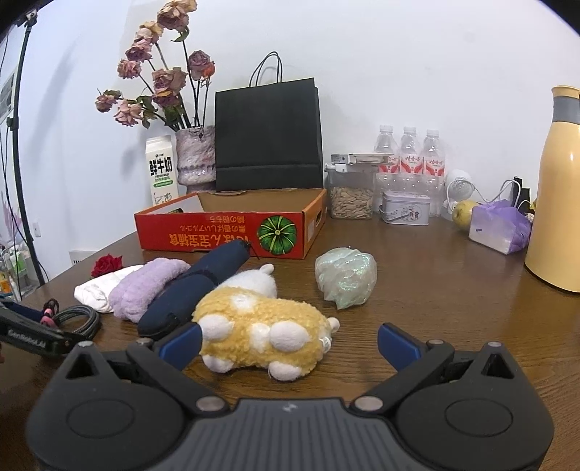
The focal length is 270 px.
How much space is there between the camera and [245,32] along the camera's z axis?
21.53 inches

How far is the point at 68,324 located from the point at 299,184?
1.690ft

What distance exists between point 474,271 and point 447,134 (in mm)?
443

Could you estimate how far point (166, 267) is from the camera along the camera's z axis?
0.286 meters

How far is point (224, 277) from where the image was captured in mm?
243

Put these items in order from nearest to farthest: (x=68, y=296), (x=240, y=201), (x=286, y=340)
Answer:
1. (x=286, y=340)
2. (x=68, y=296)
3. (x=240, y=201)

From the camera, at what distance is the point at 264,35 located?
54.5 centimetres

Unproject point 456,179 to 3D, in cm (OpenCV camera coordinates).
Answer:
(40.1, -20.0, 54.6)

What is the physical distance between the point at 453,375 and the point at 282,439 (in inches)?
2.58

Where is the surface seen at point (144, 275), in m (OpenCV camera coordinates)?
(-0.162, 0.016, 0.263)

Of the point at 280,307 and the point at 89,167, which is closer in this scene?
the point at 280,307

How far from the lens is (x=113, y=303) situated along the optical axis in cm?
23.6

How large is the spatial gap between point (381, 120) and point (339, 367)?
2.051 ft

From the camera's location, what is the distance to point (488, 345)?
0.243ft

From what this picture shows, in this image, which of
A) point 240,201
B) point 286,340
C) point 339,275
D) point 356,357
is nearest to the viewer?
point 286,340

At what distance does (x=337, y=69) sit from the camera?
559mm

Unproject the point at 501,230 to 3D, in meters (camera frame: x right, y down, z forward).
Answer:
(0.381, -0.055, 0.377)

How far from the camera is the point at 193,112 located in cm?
63.5

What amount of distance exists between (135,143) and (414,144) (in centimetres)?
86.0

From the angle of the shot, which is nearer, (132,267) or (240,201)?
(132,267)

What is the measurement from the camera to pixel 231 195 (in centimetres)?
61.8

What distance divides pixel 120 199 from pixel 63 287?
624 millimetres
